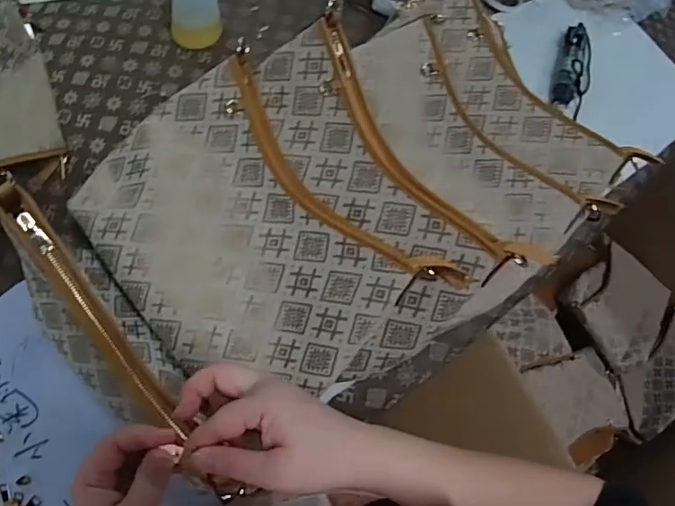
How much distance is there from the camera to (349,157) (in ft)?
1.691

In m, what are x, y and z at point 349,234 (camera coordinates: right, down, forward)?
(0.011, -0.017, 0.492)

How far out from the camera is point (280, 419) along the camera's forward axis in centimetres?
31.8

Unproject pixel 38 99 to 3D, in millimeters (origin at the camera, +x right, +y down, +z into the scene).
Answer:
(-346, -187, 565)

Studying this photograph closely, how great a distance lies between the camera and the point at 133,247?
0.502 metres

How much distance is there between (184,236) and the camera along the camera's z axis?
511mm

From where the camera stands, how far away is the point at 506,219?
559 millimetres

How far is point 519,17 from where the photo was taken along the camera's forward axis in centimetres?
83.9

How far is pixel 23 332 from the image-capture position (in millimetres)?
553

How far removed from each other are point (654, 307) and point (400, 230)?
1.161 m

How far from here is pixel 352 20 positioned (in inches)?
30.97

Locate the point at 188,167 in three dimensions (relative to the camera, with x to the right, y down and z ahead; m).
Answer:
(-0.144, -0.085, 0.524)

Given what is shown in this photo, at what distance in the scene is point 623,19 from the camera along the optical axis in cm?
88.5
